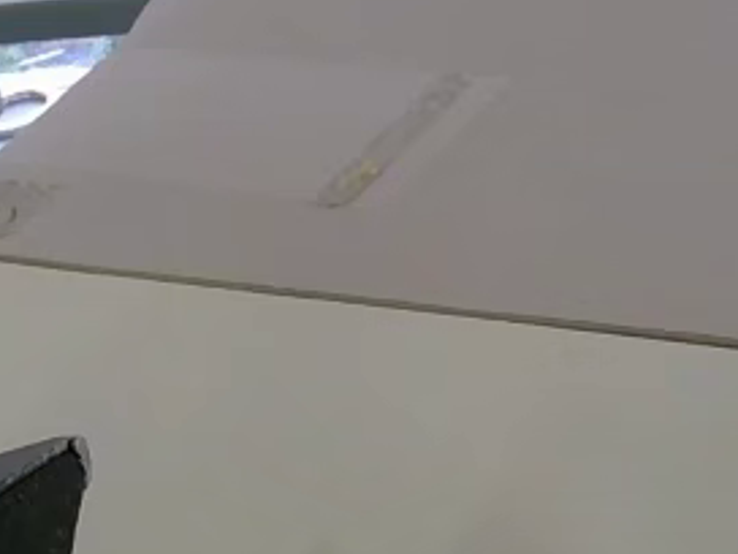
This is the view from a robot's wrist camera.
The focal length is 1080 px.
Give the depth of pixel (367, 120) relative to the camera.
27.2 cm
please estimate depth for pixel (223, 297)
21.9 cm
What distance separates pixel (261, 346) from the camera?
20.3 cm
